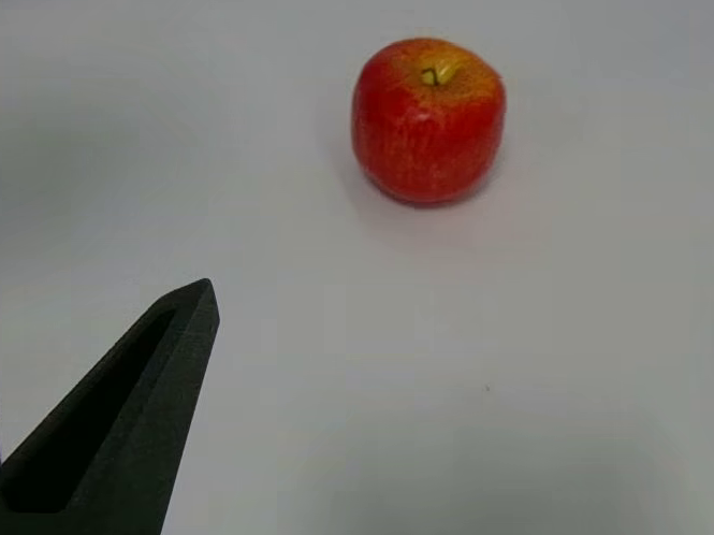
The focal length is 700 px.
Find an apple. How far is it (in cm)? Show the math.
Position in the image: (431, 92)
Endpoints: (417, 203), (436, 39)
Size in pixels = √((436 − 417)² + (203 − 39)²) = 165 px
Real size ≈ 7.9 cm
Depth = focal length × real size / size in pixels = 700 × 7.9 / 165 = 33.5 cm
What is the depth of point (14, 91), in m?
0.394
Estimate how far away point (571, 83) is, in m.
0.453
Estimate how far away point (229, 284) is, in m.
0.328
